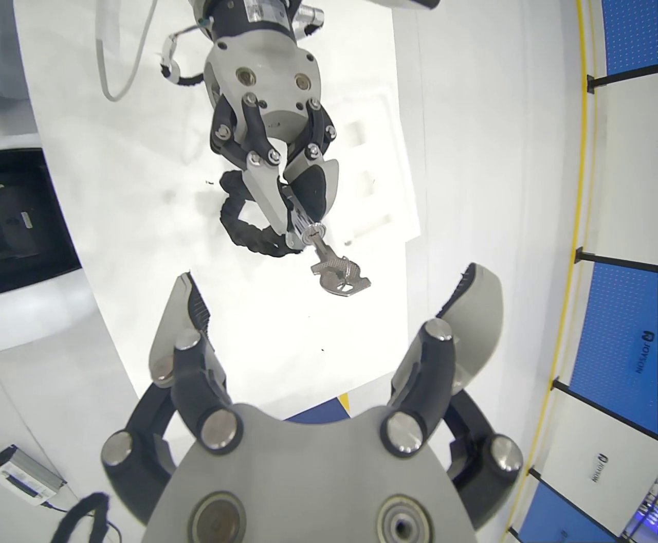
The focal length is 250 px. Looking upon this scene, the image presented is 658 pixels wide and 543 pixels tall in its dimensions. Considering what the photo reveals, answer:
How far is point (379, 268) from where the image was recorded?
0.56 metres

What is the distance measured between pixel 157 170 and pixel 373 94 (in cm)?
38.7

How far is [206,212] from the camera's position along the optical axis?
405mm

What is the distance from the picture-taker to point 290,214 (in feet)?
0.57

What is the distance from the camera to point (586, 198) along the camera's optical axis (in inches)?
80.70

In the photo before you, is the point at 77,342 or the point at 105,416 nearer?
the point at 77,342

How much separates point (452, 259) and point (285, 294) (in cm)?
134.0

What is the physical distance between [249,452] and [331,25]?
0.58 meters

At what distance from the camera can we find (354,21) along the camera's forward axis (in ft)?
1.38

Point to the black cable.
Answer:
(241, 234)

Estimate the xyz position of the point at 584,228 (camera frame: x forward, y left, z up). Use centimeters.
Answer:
(213.0, -249.3, 31.2)

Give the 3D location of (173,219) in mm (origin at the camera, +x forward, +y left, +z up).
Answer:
(389, 237, 66)

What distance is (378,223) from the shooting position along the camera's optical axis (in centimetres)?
50.2

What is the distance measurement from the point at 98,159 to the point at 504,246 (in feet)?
6.88

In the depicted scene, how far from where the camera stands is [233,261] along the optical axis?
1.438 feet

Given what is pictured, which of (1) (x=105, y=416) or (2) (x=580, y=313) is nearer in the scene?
(1) (x=105, y=416)

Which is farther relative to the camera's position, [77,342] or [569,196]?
[569,196]

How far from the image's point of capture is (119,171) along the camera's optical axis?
0.35m
